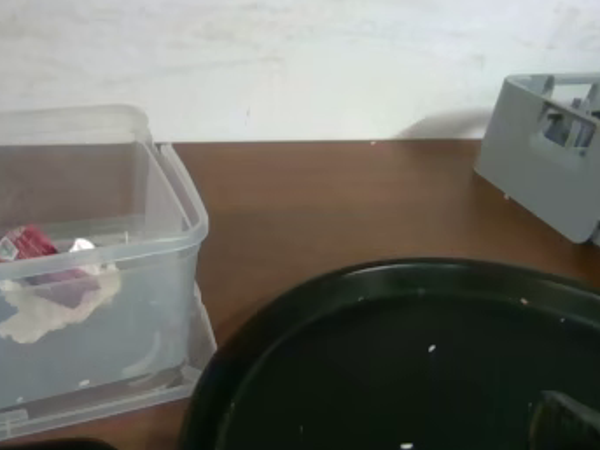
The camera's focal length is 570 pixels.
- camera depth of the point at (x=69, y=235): 43.1 cm.
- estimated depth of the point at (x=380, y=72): 63.9 cm.
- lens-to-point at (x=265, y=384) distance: 32.6 cm.
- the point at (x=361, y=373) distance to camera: 34.4 cm.
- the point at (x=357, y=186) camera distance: 57.1 cm.
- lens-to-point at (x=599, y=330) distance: 40.4 cm.
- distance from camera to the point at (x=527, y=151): 56.1 cm.
